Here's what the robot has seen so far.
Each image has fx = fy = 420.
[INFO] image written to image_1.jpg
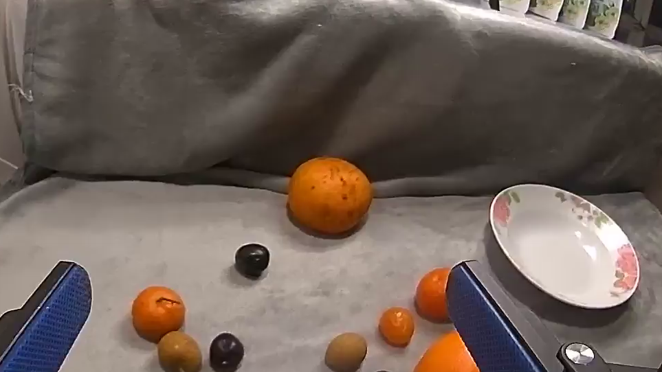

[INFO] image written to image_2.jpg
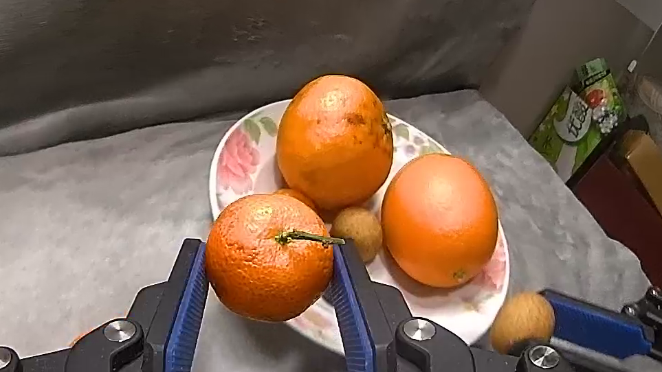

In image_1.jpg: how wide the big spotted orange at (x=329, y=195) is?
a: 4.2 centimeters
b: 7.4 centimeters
b
